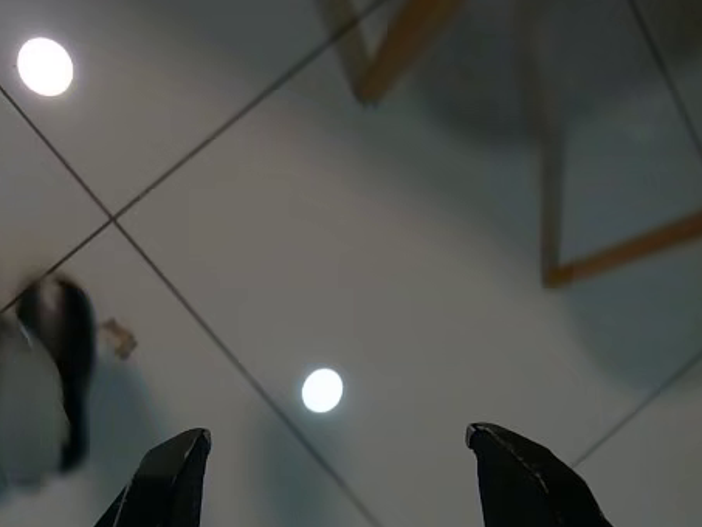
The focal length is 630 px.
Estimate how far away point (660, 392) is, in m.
0.882
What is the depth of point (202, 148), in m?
0.687
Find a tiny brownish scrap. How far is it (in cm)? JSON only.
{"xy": [120, 340], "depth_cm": 69.0}
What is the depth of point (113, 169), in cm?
66.7
